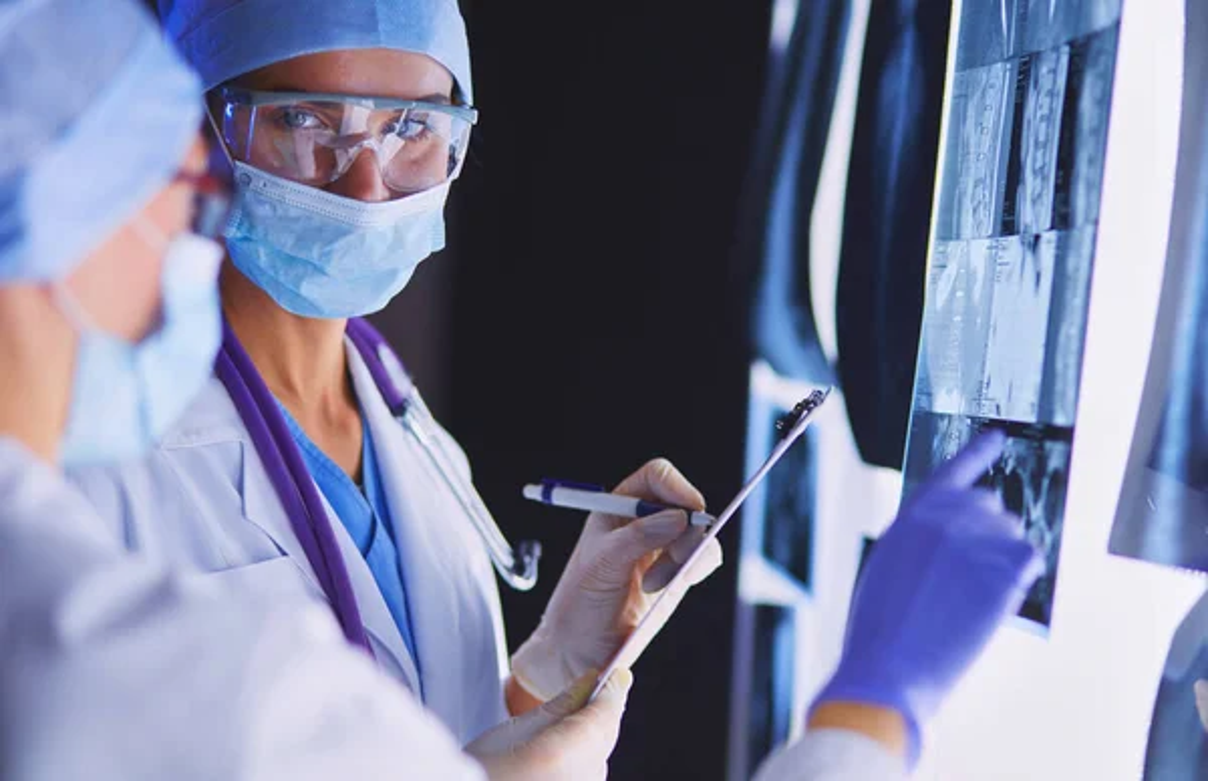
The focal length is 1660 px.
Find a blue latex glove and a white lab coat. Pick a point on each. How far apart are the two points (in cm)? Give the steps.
Blue latex glove: at (933, 592), depth ≈ 99.7 cm
White lab coat: at (268, 558), depth ≈ 117.4 cm
Gap across the image ≈ 43.4 cm
Depth gap = 117.4 - 99.7 = 17.7 cm
Distance = √(gap across the image² + depth gap²) = √(43.4² + 17.7²) = 46.9 cm
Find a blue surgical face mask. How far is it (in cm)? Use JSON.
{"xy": [147, 365], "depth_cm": 87.1}
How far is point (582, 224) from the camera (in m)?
1.737
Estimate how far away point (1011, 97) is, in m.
1.145
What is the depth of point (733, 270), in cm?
155.6
